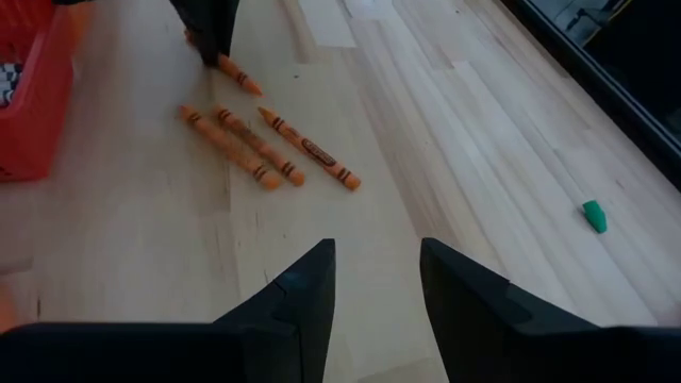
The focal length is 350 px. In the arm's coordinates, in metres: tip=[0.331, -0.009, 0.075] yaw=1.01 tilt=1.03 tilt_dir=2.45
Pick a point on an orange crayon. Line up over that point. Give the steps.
Orange crayon: at (230, 121)
Going straight down, the gripper lands at: (327, 330)
Error right in the image ≈ -0.074 m
Error up in the image ≈ 0.132 m
Image right, in the arm's axes = (cos(yaw), sin(yaw)) = (cos(1.01), sin(1.01)) = (0.532, 0.847)
Image up, in the arm's axes = (-sin(yaw), cos(yaw)) = (-0.847, 0.532)
Move = error right * image right + error up * image up = -0.074 * (0.532, 0.847) + 0.132 * (-0.847, 0.532) = (-0.151, 0.008) m
New position = tip + move = (0.331, -0.009) + (-0.151, 0.008) = (0.180, -0.001) m
Length of the move = sqrt((-0.151)^2 + 0.008^2) = 0.151 m
Already lined up (within 0.02 m)? 0.151 >= 0.02, so no
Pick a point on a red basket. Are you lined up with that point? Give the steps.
Red basket: at (27, 144)
Going straight down, the gripper lands at: (327, 330)
Error right in the image ≈ -0.154 m
Error up in the image ≈ 0.065 m
Image right, in the arm's axes = (cos(yaw), sin(yaw)) = (cos(1.01), sin(1.01)) = (0.532, 0.847)
Image up, in the arm's axes = (-sin(yaw), cos(yaw)) = (-0.847, 0.532)
Move = error right * image right + error up * image up = -0.154 * (0.532, 0.847) + 0.065 * (-0.847, 0.532) = (-0.137, -0.096) m
New position = tip + move = (0.331, -0.009) + (-0.137, -0.096) = (0.194, -0.105) m
Length of the move = sqrt((-0.137)^2 + (-0.096)^2) = 0.167 m
Lined up (within 0.02 m)? 0.167 >= 0.02, so no
